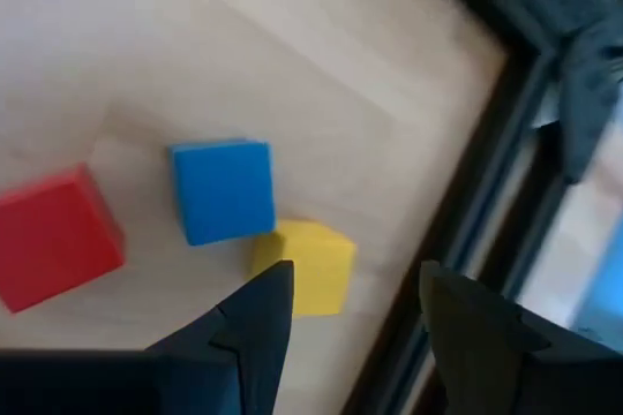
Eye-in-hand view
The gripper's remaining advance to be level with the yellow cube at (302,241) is 2.5 centimetres.
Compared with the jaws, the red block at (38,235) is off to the left.
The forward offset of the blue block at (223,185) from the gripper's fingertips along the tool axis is 1.7 centimetres.
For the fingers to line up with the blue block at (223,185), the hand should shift 4.1 centimetres left.
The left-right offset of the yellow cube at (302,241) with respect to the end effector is 1.7 centimetres left.
